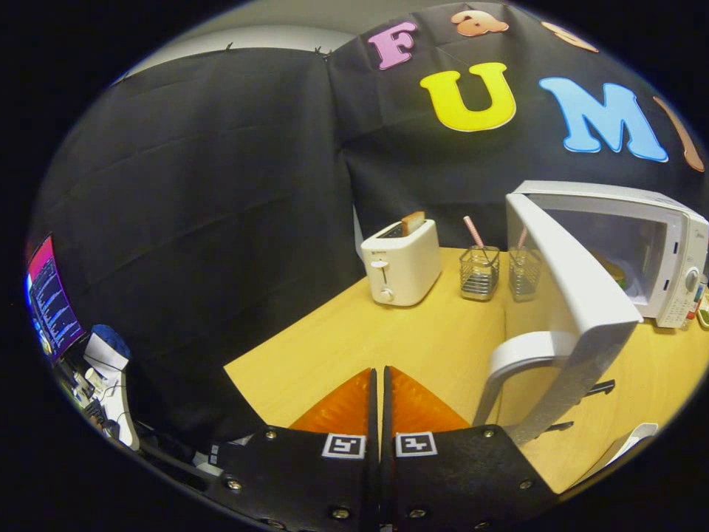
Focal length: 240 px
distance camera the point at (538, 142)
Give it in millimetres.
434 mm, roughly.
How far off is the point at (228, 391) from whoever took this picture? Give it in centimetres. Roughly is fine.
Roughly 71 cm.
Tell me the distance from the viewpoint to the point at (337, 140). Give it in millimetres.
It's 859 mm away.
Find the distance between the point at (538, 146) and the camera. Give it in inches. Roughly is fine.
Roughly 17 in from the viewpoint.
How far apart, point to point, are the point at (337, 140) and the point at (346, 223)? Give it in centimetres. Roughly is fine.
They're about 40 cm apart.
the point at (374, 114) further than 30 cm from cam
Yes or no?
yes
